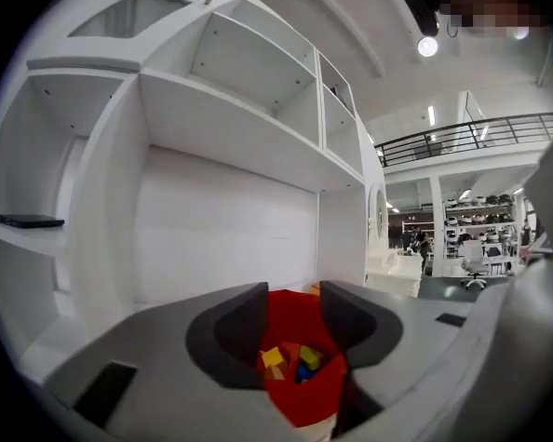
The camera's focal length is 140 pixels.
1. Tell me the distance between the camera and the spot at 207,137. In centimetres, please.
25.4
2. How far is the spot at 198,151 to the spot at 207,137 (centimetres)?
6.6
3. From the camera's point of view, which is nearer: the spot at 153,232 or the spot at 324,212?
spot at 153,232
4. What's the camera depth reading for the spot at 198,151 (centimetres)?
30.2
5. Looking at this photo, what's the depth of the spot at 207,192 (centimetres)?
37.6
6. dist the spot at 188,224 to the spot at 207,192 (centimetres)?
10.4
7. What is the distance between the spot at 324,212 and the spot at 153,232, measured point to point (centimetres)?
63.1
